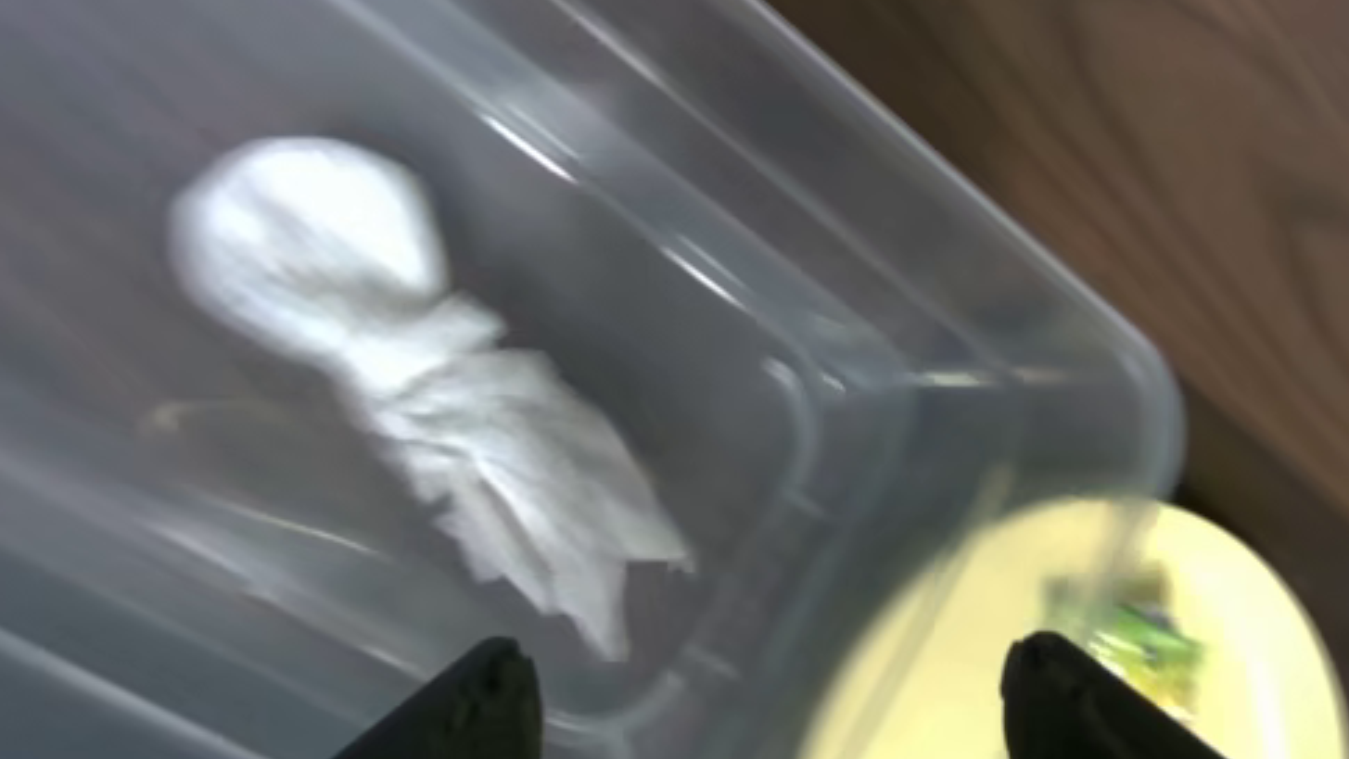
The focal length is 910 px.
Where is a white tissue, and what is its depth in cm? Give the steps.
Pixel: (301, 226)
Opposite edges: (222, 158), (633, 561)
Span in the image = √((633 − 222)² + (561 − 158)²) = 576 px
Physical span ≈ 12.7 cm
Depth = focal length × physical span / span in the image = 910 × 12.7 / 576 = 20.1 cm
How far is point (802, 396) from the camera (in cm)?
23.5
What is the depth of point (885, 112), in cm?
24.8
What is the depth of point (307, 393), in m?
0.195
